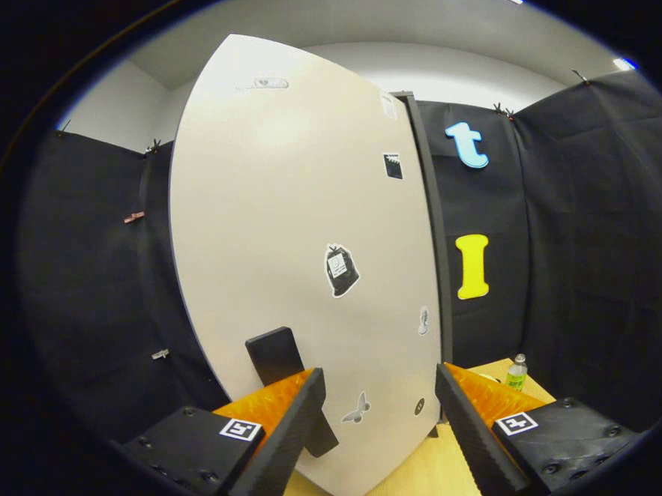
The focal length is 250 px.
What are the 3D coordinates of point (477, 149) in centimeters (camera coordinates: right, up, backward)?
(59.7, 50.6, -83.7)

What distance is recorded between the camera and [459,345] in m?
0.916

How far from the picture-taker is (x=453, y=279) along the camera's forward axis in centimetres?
89.6

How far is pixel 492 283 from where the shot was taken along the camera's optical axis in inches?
34.58

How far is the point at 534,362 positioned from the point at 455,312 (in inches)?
23.48

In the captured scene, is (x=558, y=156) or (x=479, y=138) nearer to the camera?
(x=558, y=156)

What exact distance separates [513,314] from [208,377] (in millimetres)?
1465

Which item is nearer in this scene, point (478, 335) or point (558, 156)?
point (558, 156)

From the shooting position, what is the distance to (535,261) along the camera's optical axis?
0.812 m

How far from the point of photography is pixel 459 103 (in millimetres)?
840

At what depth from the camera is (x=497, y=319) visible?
88.8 centimetres

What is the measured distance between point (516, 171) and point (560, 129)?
345 millimetres

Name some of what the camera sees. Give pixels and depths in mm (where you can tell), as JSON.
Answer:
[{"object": "shoe cabinet door", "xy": [296, 234]}, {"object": "small green bottle", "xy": [516, 372], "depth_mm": 462}, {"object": "wooden table", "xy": [415, 482]}, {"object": "black handle", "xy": [281, 369]}]

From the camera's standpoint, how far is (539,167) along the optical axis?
0.717m

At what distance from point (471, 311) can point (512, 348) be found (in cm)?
39.9

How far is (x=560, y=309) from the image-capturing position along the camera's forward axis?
0.665 metres

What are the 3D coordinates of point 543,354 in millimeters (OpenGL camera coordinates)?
(984, -572, -726)
